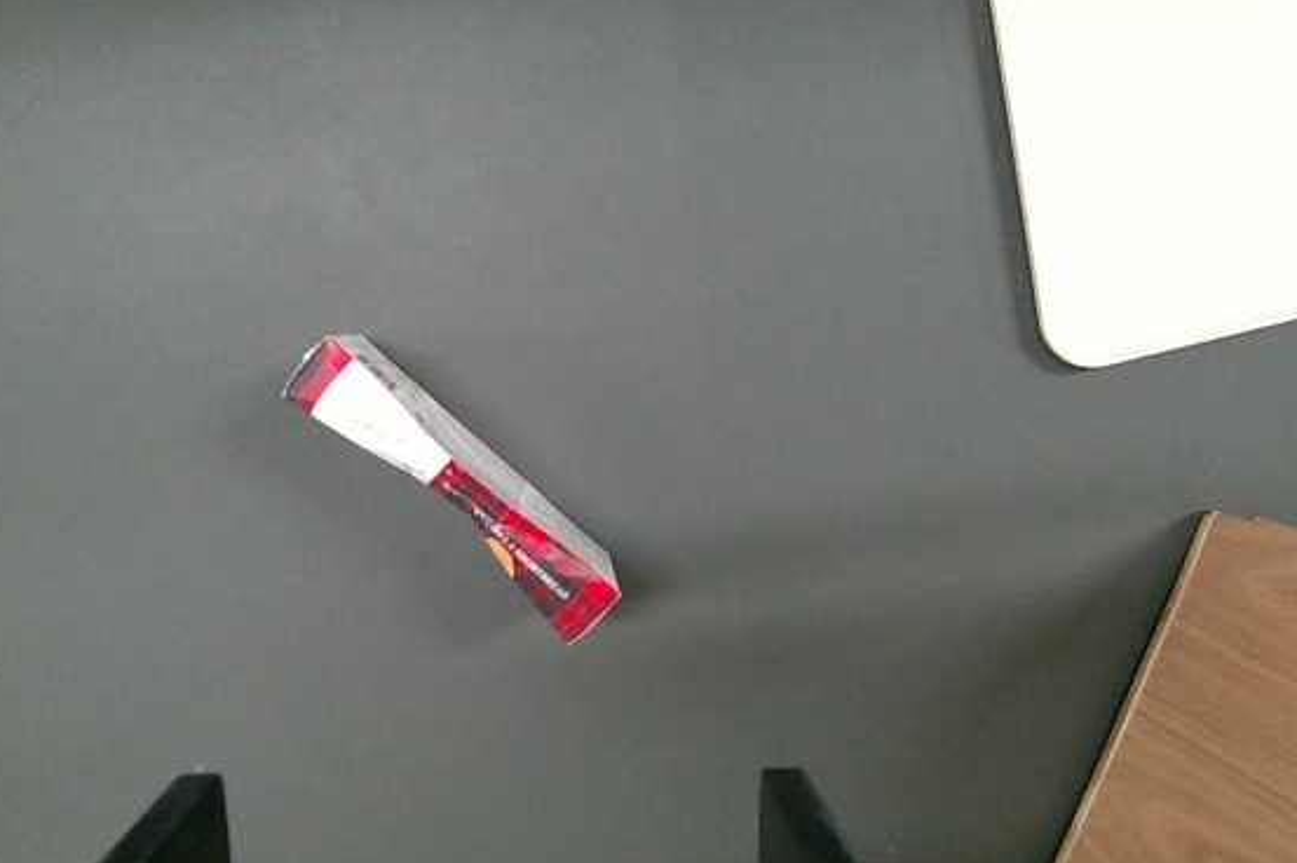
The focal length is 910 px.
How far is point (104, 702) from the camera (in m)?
0.622
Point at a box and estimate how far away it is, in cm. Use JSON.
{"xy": [453, 486], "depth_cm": 48.1}
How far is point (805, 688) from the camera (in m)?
0.617
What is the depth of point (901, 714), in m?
0.620
